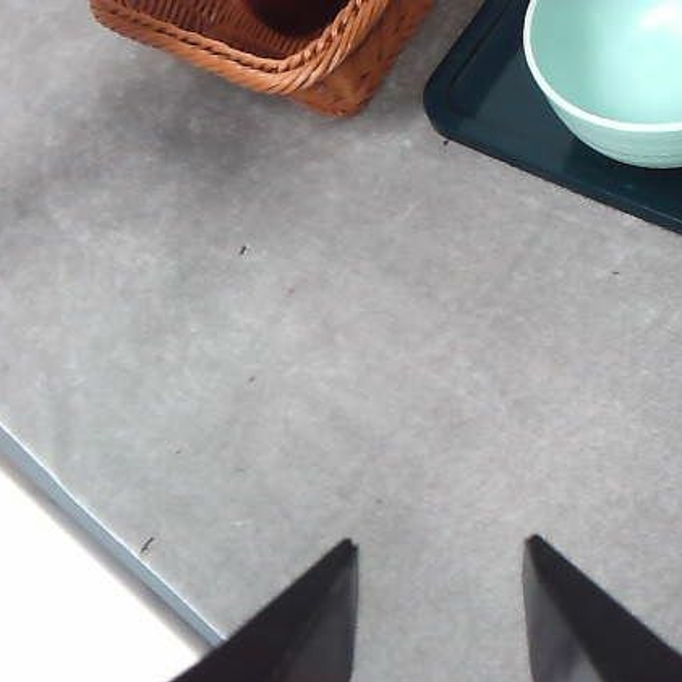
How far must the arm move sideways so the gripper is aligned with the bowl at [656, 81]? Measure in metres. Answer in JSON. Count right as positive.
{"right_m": 0.102}
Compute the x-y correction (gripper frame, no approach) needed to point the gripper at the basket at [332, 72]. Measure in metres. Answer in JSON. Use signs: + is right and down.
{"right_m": -0.050, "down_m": -0.086}
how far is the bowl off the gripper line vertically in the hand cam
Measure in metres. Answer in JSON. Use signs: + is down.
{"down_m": -0.081}
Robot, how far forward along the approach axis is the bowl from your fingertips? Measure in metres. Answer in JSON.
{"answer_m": 0.266}
